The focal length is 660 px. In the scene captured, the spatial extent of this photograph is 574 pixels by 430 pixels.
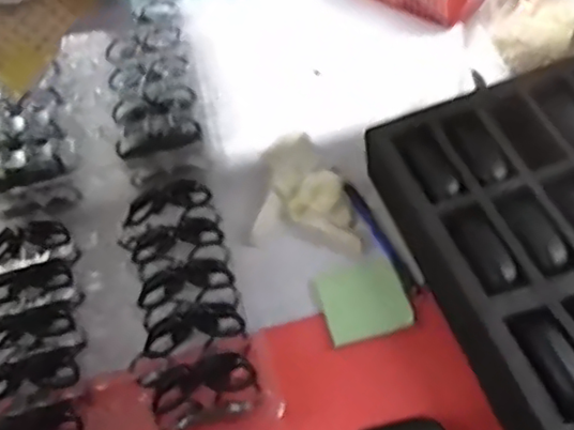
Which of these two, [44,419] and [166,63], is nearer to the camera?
[44,419]

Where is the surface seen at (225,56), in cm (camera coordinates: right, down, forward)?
(-7.8, -20.1, 83.4)

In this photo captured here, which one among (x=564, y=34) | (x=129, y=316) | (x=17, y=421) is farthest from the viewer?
(x=564, y=34)

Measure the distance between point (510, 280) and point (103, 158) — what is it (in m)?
0.415

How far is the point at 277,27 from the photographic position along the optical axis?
86.5 cm

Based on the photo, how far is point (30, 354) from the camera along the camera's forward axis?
58.8cm

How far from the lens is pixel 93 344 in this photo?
1.939 feet

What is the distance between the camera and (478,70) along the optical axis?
79.1 cm

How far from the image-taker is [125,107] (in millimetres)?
703

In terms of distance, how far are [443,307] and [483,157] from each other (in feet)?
0.492

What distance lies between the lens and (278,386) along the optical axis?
0.578 meters

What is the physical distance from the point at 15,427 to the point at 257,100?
443 millimetres

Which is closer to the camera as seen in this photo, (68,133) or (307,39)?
(68,133)

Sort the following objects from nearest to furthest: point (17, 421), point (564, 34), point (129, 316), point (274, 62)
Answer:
point (17, 421)
point (129, 316)
point (564, 34)
point (274, 62)

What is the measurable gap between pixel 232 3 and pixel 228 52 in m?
0.090

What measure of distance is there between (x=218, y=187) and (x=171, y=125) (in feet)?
0.317

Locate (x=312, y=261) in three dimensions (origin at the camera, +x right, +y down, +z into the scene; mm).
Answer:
(26, 47, 674)

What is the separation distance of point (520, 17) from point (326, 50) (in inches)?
9.47

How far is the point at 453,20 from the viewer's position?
0.819m

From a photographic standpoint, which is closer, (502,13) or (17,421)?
(17,421)

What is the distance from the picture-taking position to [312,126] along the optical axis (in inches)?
30.36

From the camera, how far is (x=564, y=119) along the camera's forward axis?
2.097 feet

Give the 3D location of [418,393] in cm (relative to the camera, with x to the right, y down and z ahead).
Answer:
(11.3, 15.3, 56.9)
